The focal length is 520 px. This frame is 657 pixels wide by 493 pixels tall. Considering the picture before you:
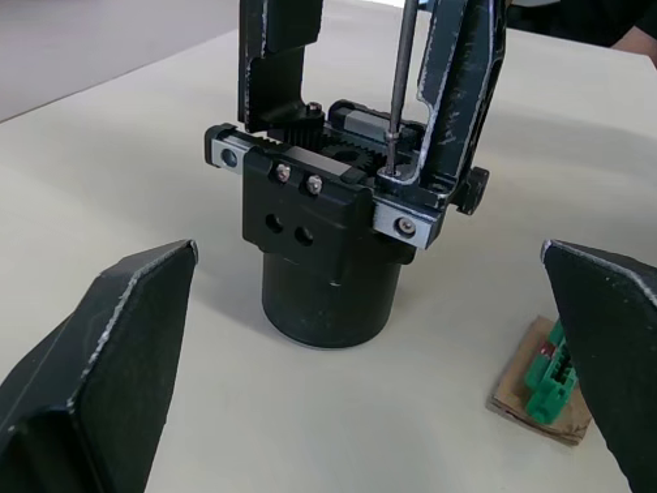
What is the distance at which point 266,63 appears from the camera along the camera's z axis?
14.4cm

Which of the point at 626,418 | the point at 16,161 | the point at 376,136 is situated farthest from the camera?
the point at 16,161

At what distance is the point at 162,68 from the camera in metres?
0.37

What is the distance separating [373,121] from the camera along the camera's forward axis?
0.16 metres

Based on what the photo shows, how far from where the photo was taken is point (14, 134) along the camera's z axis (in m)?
0.27

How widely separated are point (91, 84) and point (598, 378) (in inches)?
13.69

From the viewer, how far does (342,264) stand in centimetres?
13.8

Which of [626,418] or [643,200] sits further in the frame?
[643,200]

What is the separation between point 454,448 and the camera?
0.15 metres

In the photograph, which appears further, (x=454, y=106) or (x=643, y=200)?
(x=643, y=200)

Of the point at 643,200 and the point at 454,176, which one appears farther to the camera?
the point at 643,200

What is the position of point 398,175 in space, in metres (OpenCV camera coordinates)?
(0.018, -0.019, 0.134)

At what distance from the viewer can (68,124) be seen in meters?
0.29

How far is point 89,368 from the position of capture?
62 mm

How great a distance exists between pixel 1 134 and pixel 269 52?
0.677 ft

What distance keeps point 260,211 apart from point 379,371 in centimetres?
6.6

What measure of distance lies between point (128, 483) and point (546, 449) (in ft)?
0.40

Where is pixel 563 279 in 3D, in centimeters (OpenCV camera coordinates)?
(4.4, 0.6, 9.6)

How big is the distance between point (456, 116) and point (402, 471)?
0.310 feet

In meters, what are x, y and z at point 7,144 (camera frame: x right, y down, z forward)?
(-0.167, -0.053, 0.263)

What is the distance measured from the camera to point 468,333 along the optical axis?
0.606 ft

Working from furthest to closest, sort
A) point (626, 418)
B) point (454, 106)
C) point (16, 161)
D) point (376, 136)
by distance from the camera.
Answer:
point (16, 161), point (376, 136), point (454, 106), point (626, 418)

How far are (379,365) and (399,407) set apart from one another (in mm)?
16
